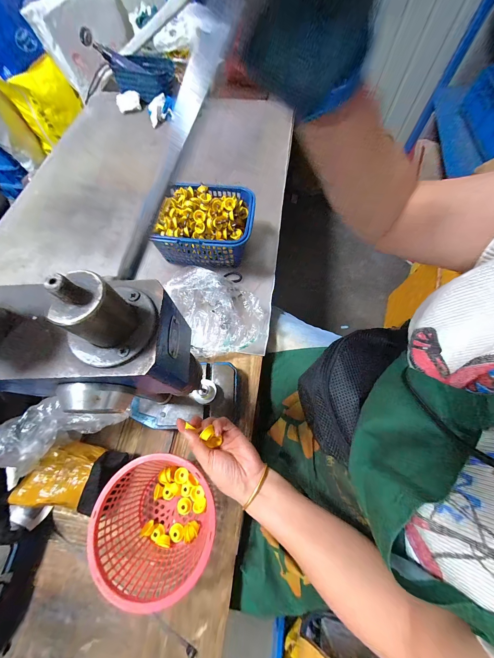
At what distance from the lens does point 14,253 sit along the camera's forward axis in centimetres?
61.9

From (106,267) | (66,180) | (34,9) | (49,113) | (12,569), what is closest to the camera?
(12,569)

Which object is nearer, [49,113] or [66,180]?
[66,180]

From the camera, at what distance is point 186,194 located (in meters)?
0.55

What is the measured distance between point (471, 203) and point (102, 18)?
147.6 cm

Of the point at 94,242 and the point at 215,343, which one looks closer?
the point at 215,343

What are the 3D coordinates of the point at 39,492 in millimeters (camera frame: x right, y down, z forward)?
(-322, 253, 371)

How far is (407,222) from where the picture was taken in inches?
10.30

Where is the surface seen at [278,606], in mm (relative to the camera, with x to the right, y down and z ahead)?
(49, 437, 377)

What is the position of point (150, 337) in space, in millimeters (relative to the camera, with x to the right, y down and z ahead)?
(-60, 5, 149)

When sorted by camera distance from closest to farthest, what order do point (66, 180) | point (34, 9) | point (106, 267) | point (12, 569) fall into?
1. point (12, 569)
2. point (106, 267)
3. point (66, 180)
4. point (34, 9)

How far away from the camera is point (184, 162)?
725 millimetres

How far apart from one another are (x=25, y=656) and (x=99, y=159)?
1137mm

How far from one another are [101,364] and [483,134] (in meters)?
1.39

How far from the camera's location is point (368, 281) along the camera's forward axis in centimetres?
120.9

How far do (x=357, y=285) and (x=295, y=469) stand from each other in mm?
1064

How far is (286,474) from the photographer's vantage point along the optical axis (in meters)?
0.43

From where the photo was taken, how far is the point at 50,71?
101.7 centimetres

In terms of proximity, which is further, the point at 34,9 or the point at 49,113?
the point at 49,113

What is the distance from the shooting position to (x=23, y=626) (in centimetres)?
36.9

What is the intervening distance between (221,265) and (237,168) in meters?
0.34

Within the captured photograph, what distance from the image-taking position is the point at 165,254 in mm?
575

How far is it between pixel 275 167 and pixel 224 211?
26.6 centimetres
